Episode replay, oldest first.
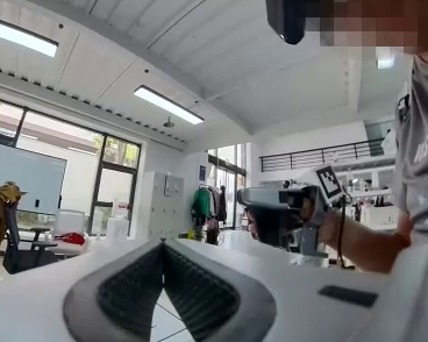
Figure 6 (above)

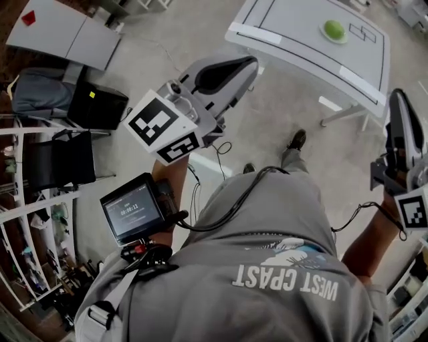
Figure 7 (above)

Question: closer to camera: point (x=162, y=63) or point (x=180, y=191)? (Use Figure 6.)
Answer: point (x=162, y=63)

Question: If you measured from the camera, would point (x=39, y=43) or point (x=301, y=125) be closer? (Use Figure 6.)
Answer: point (x=39, y=43)

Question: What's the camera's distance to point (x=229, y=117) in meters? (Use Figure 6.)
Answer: ~2.89 metres

